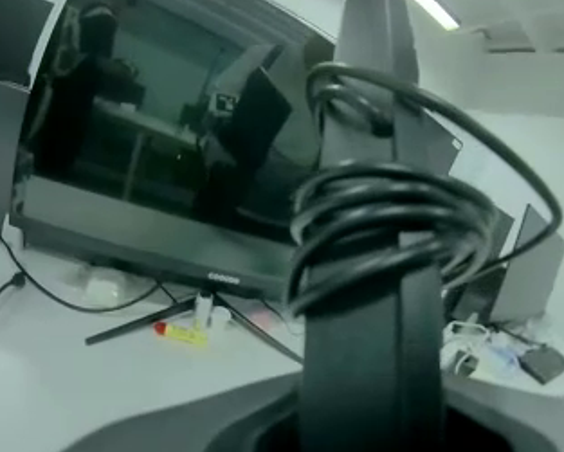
**Question:** Distance between the surface at 557,49 and the surface at 491,92 please
I need it in meters. A rough figure will do. Format: JSON
**Answer:** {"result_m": 1.0}

**Question:** Tell me the distance from the camera to the surface at 557,49. I need it in meters. A rough figure will do. Format: JSON
**Answer:** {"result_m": 1.7}

**Question:** how far is it the surface at 323,53 to the surface at 530,119
I need it in meters. A rough figure will do. Format: JSON
**Answer:** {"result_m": 3.1}

**Question:** Between the surface at 482,184 and the surface at 240,290, what's the distance (meters)? A rough figure will do. Format: JSON
**Answer:** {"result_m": 2.9}

